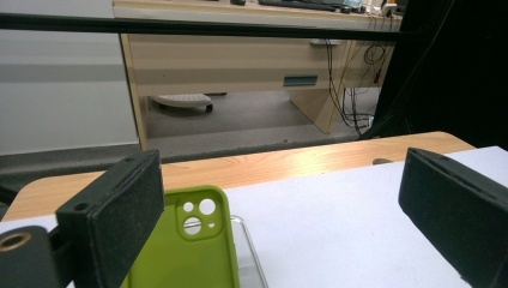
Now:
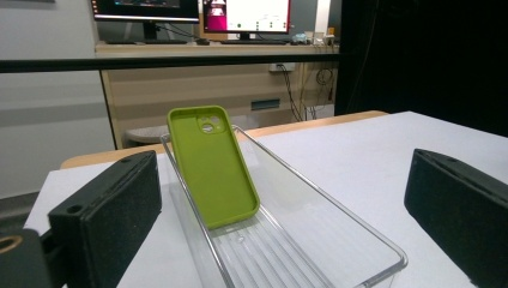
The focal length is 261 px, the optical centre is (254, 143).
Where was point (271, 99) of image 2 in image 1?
[308, 75]
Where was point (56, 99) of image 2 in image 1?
[72, 56]
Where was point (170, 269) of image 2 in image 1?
out of view
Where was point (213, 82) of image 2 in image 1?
[244, 51]
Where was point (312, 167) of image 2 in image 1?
[352, 269]
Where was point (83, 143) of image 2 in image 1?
[99, 106]
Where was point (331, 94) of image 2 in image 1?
[378, 76]
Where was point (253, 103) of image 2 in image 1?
[286, 78]
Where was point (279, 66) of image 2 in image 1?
[323, 40]
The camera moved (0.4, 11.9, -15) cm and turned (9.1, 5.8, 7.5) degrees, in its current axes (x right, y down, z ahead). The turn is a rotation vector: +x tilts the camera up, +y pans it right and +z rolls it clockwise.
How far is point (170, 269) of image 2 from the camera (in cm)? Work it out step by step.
In image 1: out of view, so can't triangulate
Estimated depth ≈ 22.2 cm
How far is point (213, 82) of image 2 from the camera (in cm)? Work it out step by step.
In image 1: (244, 51)
Lens distortion: small
Without the rotation = (244, 51) rotated by (-9.1, -5.8, -7.5) degrees = (209, 98)
Parallax in y = 98 − 82 = 16 px
Pixels from centre = 98 − 143 = -45 px
Depth = (focal length × move down − pixels from centre × move ahead) ÷ parallax = (261 × 11.9 − (-45) × (-15)) ÷ 16 = (3105.9 − 675) ÷ 16 = 2430.9 ÷ 16 = 151.9 cm
